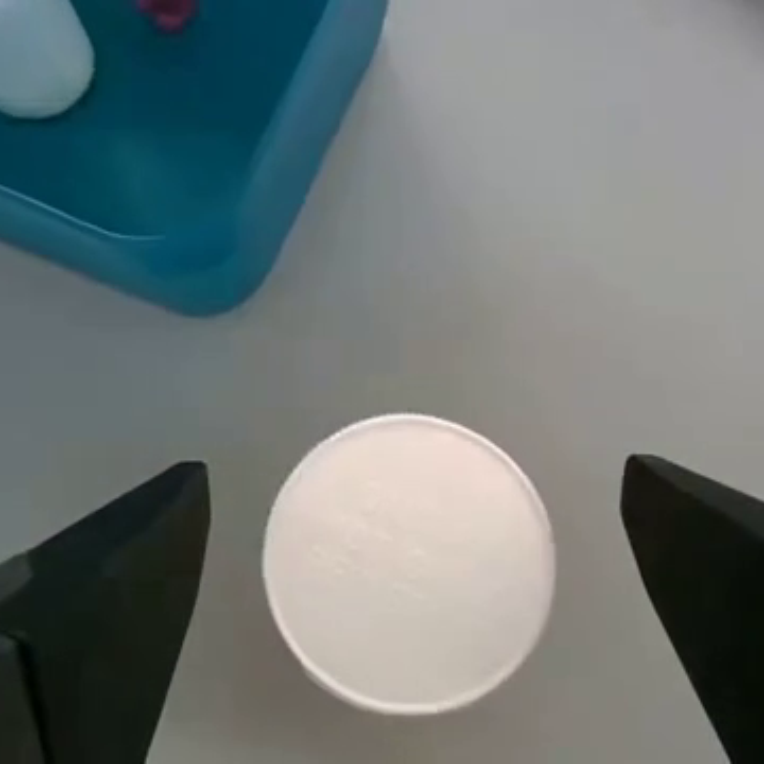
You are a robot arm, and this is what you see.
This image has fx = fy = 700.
(1) How far do the arm's fingertips sit from the white cap near (x=408, y=533)?
Solution: 7 mm
(2) how much do i slide the jaws over and up or down so they're lined up on the white bottle near (x=13, y=41)
Solution: Left 94 mm, then up 73 mm
(3) how to center the jaws on the blue bin near (x=145, y=187)? left or right, up or down, how much
Solution: Left 72 mm, then up 38 mm
(4) How much reach is still needed along the approach axis to get level with the blue bin near (x=145, y=187)?
Solution: 101 mm
(5) Is the gripper going to be short of the white bottle near (x=13, y=41) even after moving 180 mm in the direction it points? (Y/N)
Solution: N
